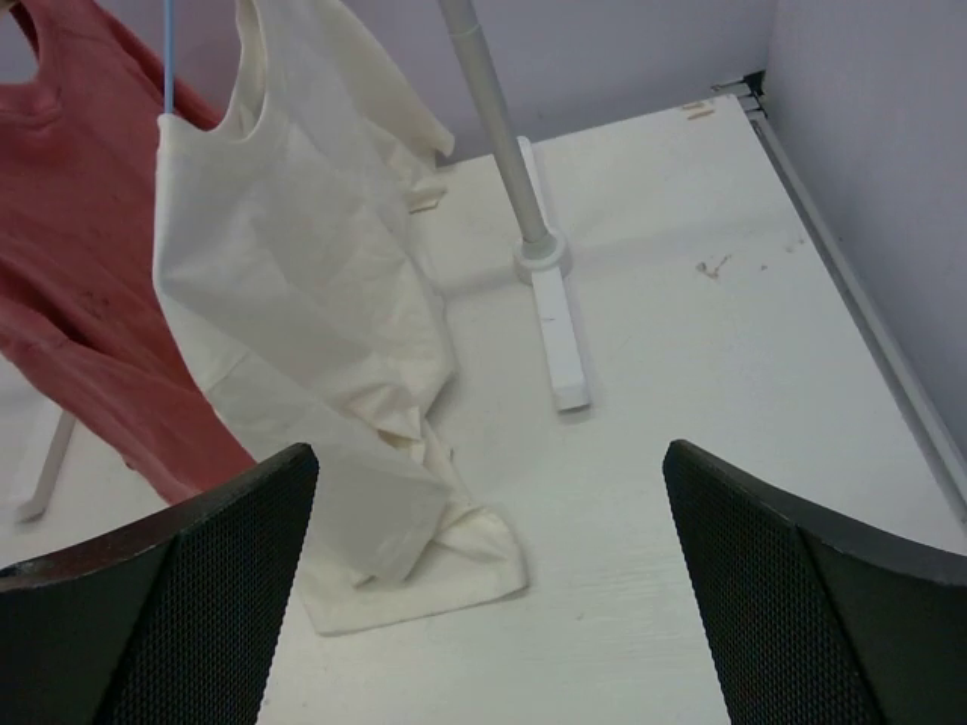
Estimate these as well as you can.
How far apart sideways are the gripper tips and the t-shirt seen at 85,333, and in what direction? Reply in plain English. That's 11.2 inches left.
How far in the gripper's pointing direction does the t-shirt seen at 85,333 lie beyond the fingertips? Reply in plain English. About 7.9 inches, forward only.
